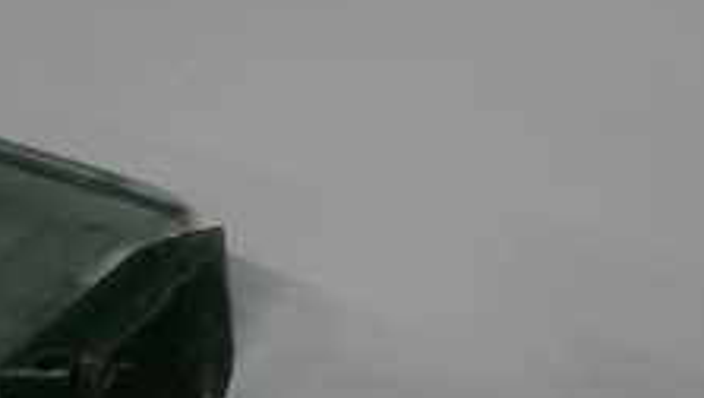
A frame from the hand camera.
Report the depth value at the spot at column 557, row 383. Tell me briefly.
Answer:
About 16.7 cm from the camera.
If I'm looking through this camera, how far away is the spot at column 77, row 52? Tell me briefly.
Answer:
I'd say 34.6 cm.
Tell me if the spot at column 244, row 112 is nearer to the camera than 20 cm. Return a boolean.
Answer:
False
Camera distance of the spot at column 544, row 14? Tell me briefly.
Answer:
Roughly 30.3 cm from the viewpoint.
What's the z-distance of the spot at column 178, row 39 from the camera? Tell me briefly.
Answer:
It's roughly 34.1 cm from the lens.
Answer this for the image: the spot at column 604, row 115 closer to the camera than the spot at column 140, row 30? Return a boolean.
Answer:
True
